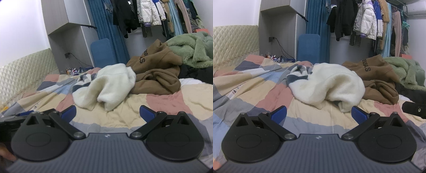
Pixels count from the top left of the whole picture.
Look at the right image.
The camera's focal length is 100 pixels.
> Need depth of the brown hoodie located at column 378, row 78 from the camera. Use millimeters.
594 millimeters.
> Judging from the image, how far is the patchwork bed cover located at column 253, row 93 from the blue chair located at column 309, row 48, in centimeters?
133 centimeters.
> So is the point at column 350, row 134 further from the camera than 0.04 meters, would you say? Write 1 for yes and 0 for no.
1
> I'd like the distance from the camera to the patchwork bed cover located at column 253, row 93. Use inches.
18 inches.
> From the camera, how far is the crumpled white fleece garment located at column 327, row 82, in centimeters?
45 centimeters.
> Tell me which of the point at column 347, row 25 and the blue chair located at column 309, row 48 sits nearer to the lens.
The point at column 347, row 25.
